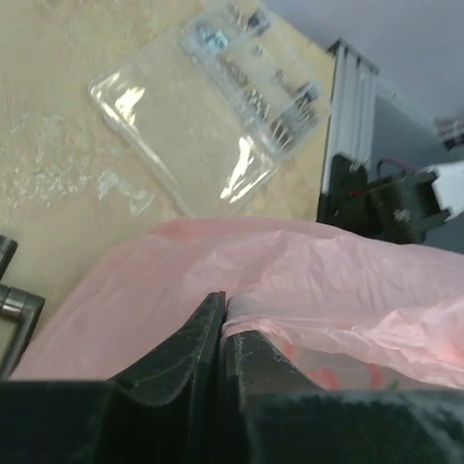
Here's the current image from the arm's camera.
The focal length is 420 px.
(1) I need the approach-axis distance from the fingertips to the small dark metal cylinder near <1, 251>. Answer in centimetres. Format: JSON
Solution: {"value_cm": 13.9}
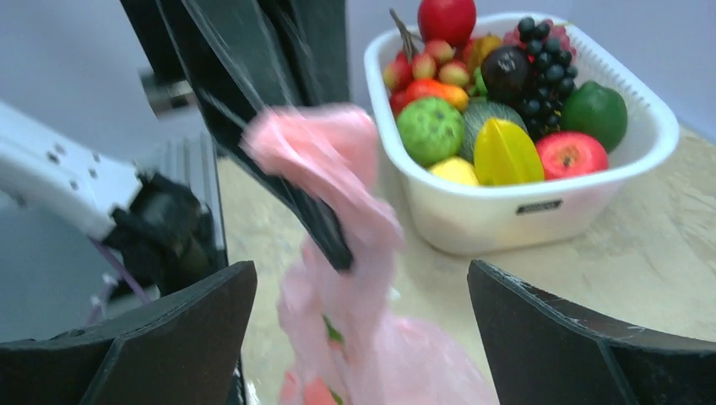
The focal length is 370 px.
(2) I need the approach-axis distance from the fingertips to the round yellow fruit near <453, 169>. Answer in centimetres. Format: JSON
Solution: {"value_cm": 20.9}
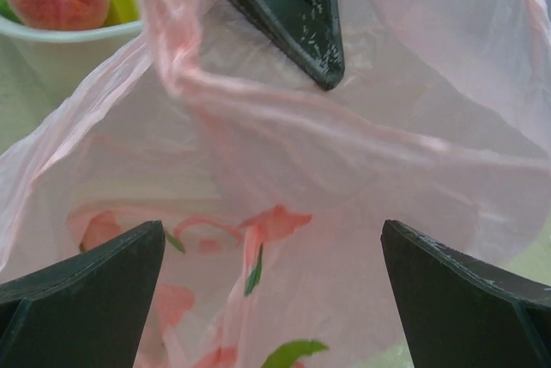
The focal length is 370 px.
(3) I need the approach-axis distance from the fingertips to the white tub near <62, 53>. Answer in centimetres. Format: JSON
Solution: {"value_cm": 22.4}
